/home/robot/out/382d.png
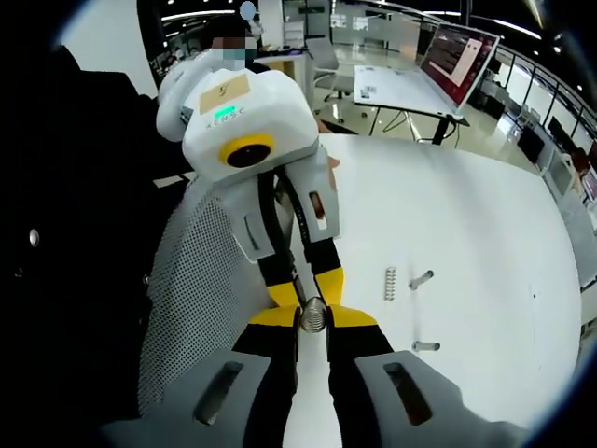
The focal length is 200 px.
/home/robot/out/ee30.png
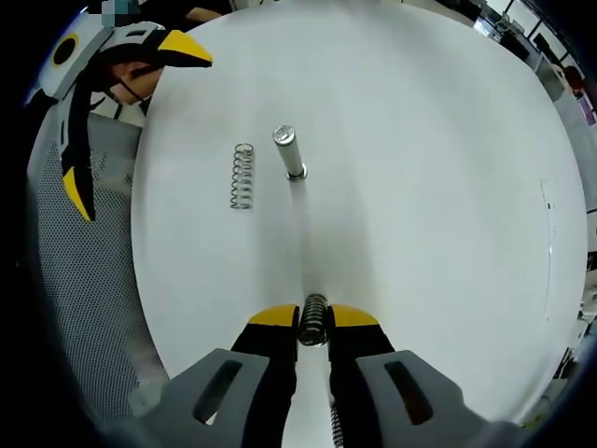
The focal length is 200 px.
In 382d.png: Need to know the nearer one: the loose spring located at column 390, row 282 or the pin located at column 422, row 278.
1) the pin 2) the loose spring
1
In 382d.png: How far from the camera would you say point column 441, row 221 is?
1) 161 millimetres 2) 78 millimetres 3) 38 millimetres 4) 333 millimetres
4
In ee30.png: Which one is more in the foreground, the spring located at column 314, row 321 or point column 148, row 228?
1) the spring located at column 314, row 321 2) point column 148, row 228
1
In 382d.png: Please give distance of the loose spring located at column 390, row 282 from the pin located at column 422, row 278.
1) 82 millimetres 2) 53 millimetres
2
